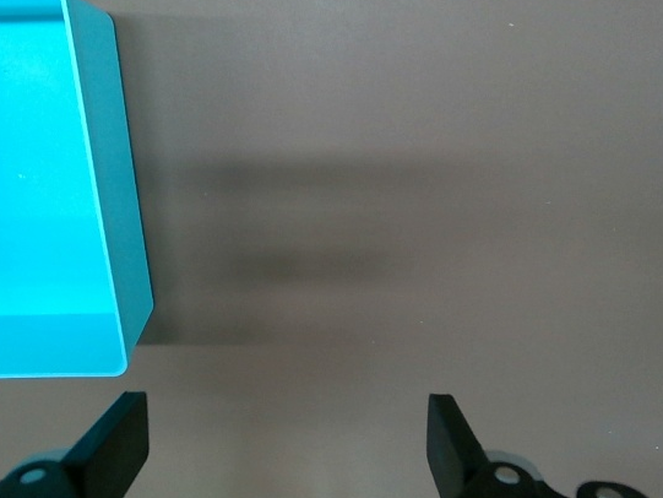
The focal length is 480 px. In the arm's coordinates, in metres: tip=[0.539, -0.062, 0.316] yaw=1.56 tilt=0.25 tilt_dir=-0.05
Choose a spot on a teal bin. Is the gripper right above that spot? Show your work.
Teal bin: at (37, 279)
Spot straight below the gripper: (311, 177)
Offset right in the picture ~ -0.296 m
Offset up in the picture ~ -0.104 m
Picture right, in the arm's axes = (cos(yaw), sin(yaw)) = (cos(1.56), sin(1.56)) = (0.011, 1.000)
Picture up, in the arm's axes = (-sin(yaw), cos(yaw)) = (-1.000, 0.011)
Move = offset right * picture right + offset up * picture up = -0.296 * (0.011, 1.000) + (-0.104) * (-1.000, 0.011) = (0.101, -0.297) m
Goal = tip + move = (0.539, -0.062) + (0.101, -0.297) = (0.640, -0.359) m
Length of the move = sqrt(0.101**2 + (-0.297)**2) = 0.314 m
Lined up (within 0.02 m)? 0.314 >= 0.02, so no
